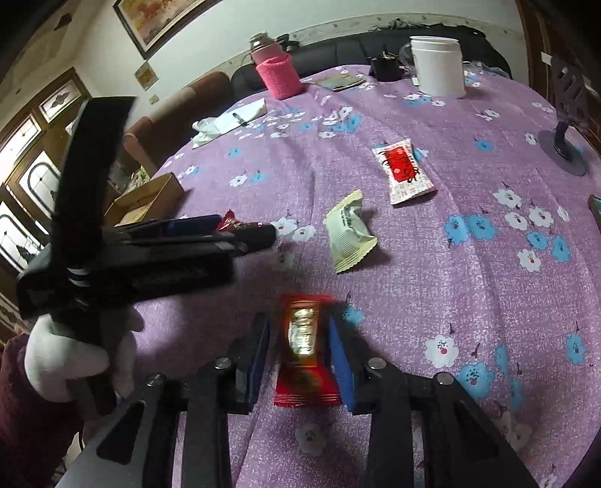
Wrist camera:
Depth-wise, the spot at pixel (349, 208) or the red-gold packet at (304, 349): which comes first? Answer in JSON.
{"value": "red-gold packet at (304, 349)"}

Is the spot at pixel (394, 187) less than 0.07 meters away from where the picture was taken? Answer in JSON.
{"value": false}

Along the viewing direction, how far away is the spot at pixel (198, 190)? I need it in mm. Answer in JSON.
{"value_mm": 298}

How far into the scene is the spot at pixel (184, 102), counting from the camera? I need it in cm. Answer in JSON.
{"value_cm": 115.6}

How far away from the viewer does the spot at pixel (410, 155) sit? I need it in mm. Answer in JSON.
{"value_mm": 160}

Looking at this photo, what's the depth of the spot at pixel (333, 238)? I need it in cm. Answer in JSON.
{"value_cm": 14.6}

